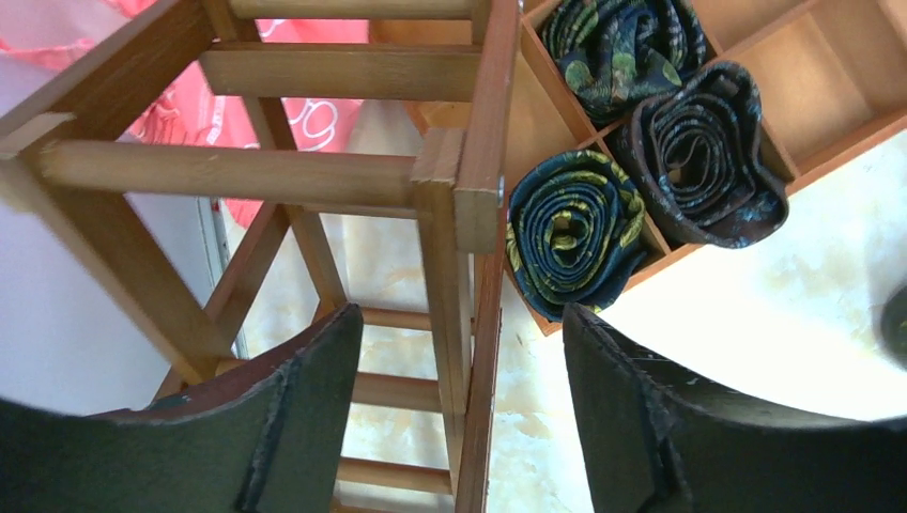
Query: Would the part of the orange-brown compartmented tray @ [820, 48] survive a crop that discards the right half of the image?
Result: no
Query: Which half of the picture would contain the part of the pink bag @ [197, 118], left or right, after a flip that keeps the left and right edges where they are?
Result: left
